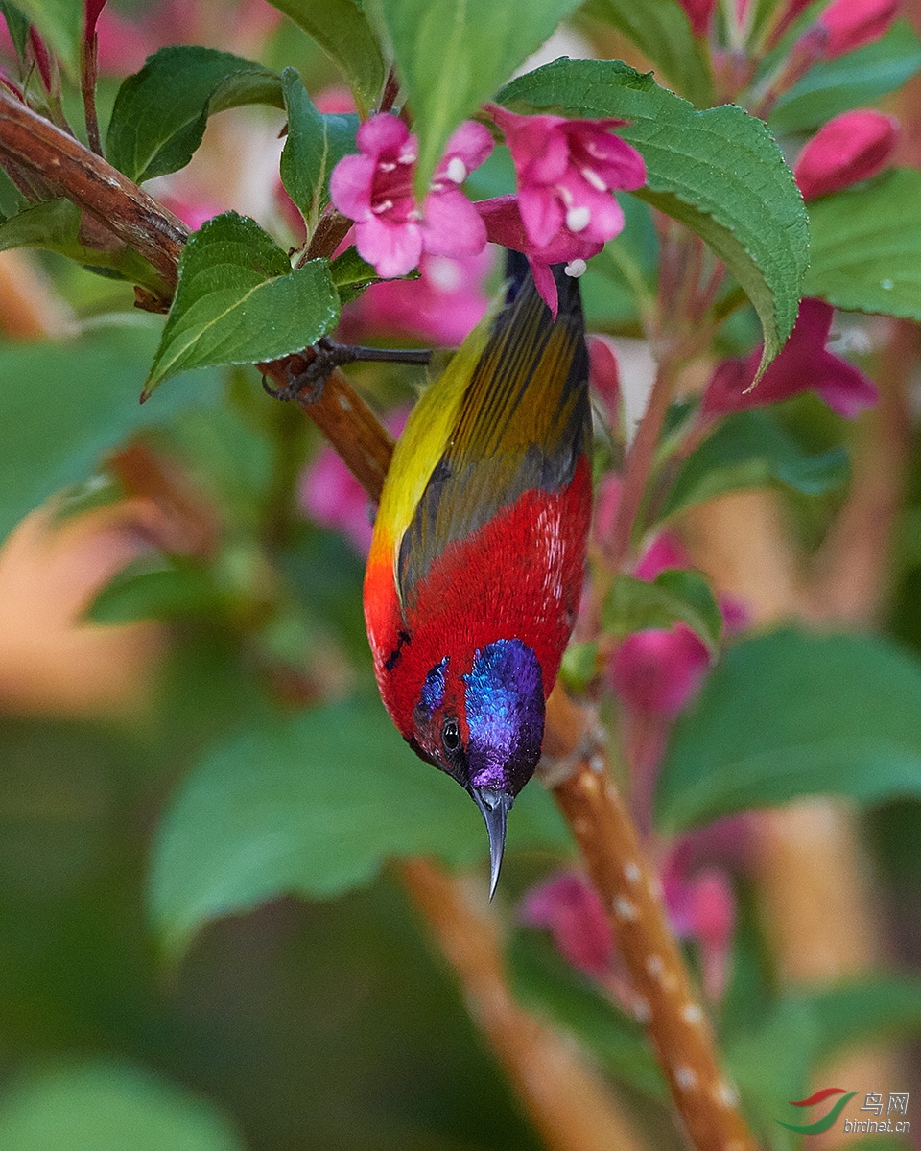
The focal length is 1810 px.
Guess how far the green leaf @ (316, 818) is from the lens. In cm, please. 31 cm.
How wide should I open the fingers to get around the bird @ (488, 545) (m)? 0.03 m.
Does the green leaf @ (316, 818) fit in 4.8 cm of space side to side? Yes.
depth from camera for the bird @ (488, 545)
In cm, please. 27 cm.
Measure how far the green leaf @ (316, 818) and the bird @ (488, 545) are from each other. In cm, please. 7 cm.
